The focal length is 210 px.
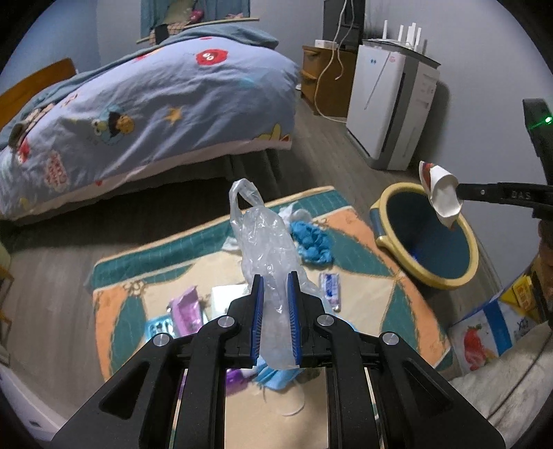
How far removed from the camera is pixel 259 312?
8.7 cm

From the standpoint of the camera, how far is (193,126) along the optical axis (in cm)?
40.4

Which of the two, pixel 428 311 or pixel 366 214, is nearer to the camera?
pixel 428 311

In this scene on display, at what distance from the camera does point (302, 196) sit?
409 mm

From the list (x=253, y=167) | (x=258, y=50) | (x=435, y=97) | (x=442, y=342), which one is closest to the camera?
(x=442, y=342)

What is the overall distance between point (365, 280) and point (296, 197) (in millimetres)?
203

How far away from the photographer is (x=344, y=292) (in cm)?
29.0

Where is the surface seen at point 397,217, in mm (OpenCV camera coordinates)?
(294, -26, 459)

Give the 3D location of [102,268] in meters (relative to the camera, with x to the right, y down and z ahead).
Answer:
(-0.317, 0.073, 0.286)

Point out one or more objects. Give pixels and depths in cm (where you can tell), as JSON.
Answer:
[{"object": "bin", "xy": [431, 238], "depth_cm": 44.8}, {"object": "clear crumpled plastic bag", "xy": [264, 231]}, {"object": "blue cartoon duvet", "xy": [155, 113], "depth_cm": 39.2}, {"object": "purple packet", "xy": [188, 308], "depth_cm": 24.8}, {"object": "patterned rug", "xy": [407, 303], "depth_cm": 26.9}, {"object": "white appliance", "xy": [390, 107], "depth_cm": 66.5}]

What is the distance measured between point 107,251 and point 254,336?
2.541ft

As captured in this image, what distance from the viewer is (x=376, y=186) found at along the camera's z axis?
818 mm

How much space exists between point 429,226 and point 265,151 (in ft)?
1.571

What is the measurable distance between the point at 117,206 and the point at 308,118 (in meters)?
1.210

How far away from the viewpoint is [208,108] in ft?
1.264

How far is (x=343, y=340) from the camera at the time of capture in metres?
0.065

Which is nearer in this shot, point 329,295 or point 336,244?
point 329,295

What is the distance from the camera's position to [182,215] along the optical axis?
0.685 meters
